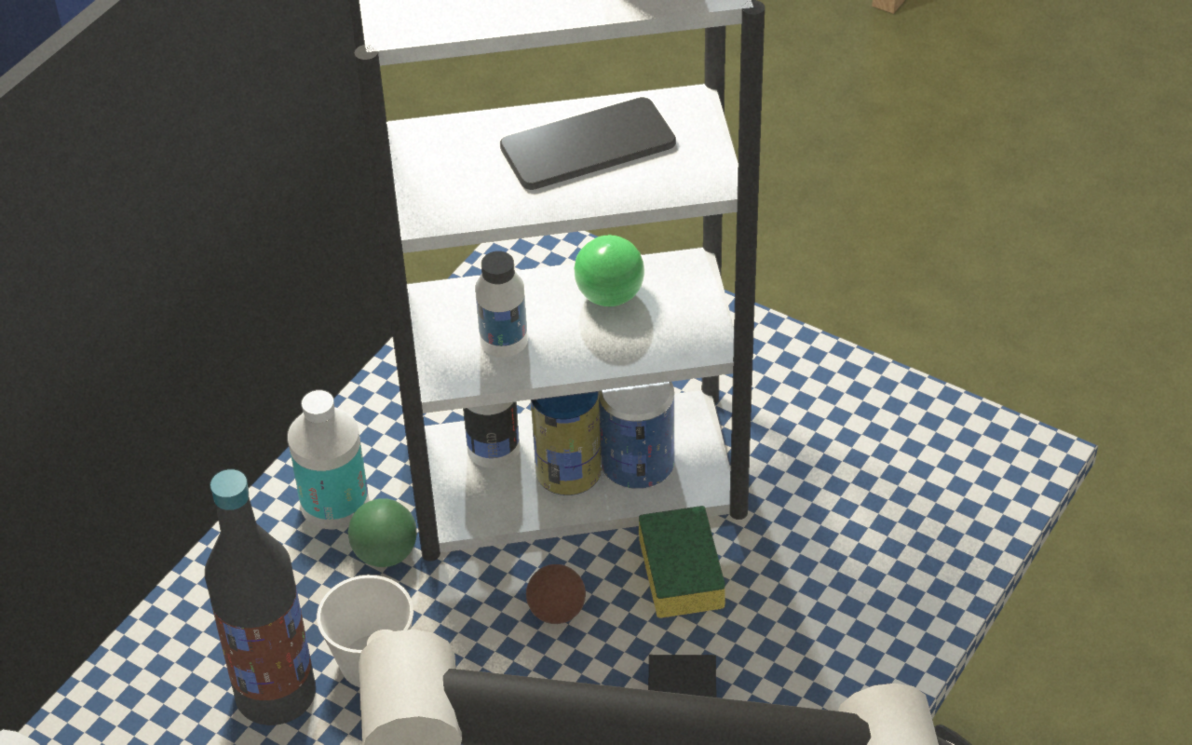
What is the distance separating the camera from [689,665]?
6.893 feet

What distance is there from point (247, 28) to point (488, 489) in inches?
21.62

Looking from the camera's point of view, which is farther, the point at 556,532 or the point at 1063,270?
the point at 1063,270

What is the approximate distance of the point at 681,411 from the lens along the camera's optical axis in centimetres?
233.0

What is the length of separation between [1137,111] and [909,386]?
1.44 metres

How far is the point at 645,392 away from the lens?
220.0 cm

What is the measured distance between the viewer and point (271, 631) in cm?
200.0

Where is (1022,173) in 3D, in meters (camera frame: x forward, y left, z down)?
(3.533, -0.663, -0.309)

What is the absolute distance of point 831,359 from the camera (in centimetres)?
239.4

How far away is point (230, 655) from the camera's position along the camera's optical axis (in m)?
2.03

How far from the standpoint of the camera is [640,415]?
7.155 ft

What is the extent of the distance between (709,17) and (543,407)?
0.51m

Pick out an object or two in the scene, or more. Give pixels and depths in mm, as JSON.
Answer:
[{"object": "ball", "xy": [382, 533], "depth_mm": 2175}, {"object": "bottle", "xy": [327, 462], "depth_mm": 2182}]

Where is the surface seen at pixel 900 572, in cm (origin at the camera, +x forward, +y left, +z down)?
(220.0, -29.4, 19.3)

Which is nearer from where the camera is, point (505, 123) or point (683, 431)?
point (505, 123)

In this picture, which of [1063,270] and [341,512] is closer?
[341,512]

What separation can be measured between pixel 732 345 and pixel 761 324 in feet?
1.07

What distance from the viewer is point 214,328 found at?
253.6 cm
